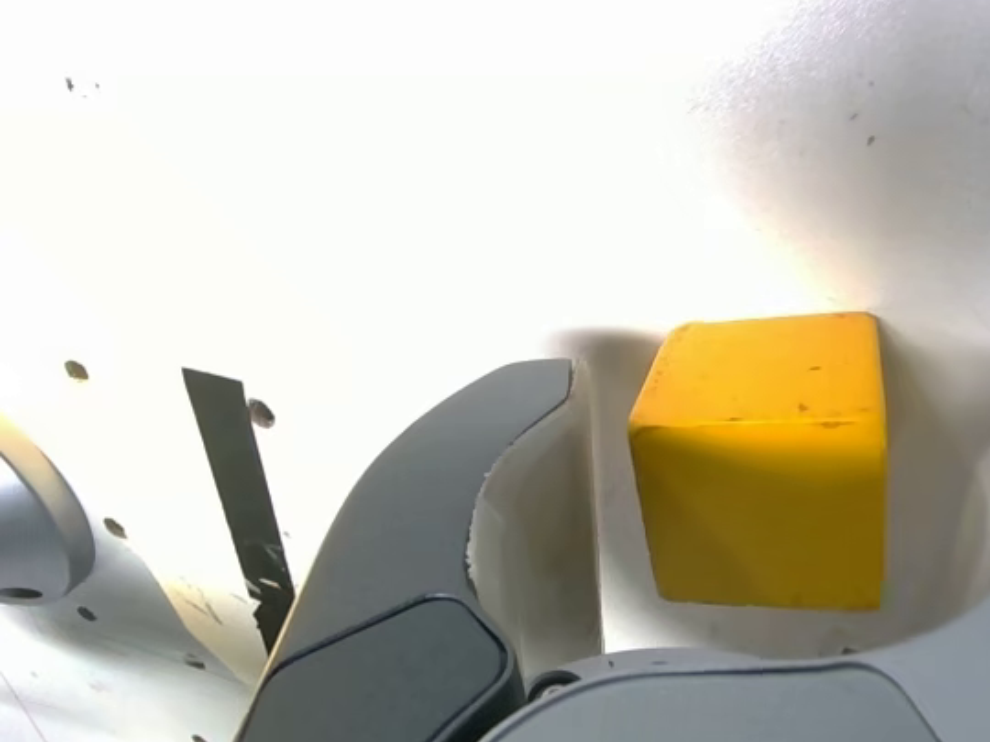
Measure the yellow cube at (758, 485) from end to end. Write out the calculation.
Physical size ≈ 5.3 cm
Edges: (758, 321), (758, 603)
Size in the image = 603 - 321 = 282 px
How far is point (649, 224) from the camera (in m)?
0.140
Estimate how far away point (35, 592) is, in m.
0.264
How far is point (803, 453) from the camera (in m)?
0.105
